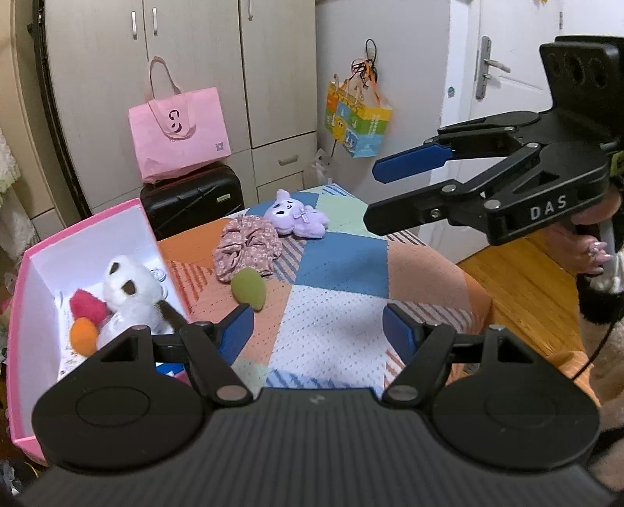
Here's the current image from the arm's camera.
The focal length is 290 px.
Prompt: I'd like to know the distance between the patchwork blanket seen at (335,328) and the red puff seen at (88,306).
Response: 0.309 m.

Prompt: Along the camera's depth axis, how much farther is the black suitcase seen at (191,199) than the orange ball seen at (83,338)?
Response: 0.640 m.

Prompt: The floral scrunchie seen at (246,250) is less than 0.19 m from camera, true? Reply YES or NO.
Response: NO.

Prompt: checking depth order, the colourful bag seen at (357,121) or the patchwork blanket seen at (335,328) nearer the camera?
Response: The patchwork blanket.

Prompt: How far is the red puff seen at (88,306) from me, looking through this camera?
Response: 0.272 m.

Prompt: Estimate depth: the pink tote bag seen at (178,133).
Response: 0.831 m.

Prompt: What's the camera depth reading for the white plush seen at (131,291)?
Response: 0.288 m.

